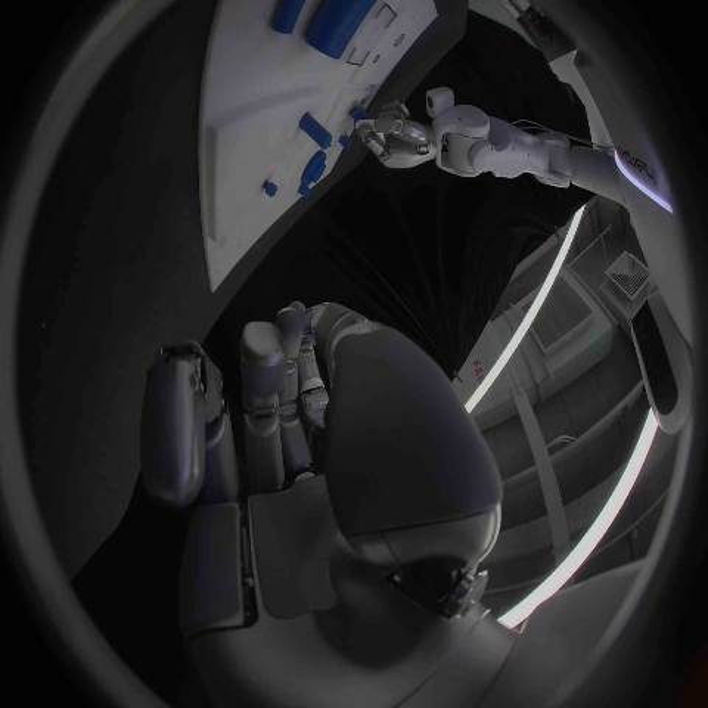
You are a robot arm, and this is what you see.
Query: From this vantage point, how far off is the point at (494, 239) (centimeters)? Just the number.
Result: 90.8
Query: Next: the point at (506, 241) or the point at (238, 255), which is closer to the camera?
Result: point at (238, 255)
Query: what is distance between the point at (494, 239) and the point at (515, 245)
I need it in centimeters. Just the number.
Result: 22.3
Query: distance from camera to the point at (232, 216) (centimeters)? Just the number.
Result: 16.6
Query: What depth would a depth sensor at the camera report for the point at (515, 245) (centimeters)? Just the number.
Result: 94.4
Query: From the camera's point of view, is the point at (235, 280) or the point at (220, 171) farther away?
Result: point at (235, 280)
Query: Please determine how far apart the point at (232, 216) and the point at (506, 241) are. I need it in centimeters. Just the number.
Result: 139.4
